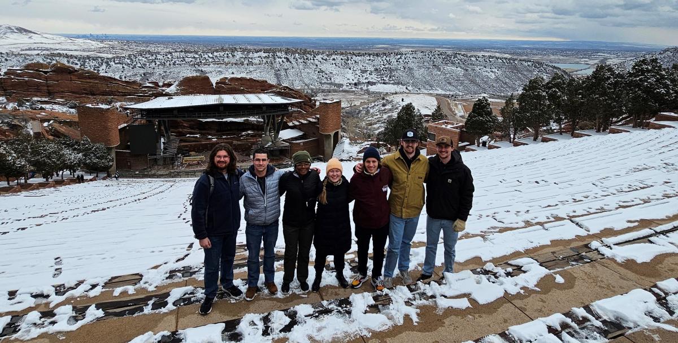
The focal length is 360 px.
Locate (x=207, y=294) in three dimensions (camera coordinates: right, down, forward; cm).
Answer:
(-140, 130, 381)

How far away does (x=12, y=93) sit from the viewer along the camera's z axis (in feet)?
126

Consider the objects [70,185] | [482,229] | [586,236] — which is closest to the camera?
[586,236]

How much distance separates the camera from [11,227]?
8141 millimetres

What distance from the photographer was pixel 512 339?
3115 mm

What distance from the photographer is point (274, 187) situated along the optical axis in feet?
12.9

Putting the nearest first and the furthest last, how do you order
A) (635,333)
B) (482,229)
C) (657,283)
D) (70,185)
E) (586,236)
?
(635,333) → (657,283) → (586,236) → (482,229) → (70,185)

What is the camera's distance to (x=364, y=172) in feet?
12.7

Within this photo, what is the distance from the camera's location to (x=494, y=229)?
6.17 m

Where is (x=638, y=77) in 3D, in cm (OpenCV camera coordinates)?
(1622, -509, 1945)

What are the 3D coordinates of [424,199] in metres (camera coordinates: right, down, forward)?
(0.99, 0.32, 4.16)

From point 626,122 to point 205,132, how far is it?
35573mm

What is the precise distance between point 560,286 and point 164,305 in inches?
168

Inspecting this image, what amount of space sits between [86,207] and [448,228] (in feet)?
36.6

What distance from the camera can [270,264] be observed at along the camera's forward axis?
411cm

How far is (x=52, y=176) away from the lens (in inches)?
838

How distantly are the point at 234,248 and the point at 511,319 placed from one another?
2951 mm

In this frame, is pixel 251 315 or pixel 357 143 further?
pixel 357 143

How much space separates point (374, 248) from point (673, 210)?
5480 mm

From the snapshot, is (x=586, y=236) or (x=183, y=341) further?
(x=586, y=236)

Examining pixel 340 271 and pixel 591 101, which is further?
pixel 591 101

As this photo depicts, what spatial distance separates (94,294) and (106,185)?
1644 cm

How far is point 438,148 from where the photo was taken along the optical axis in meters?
4.06
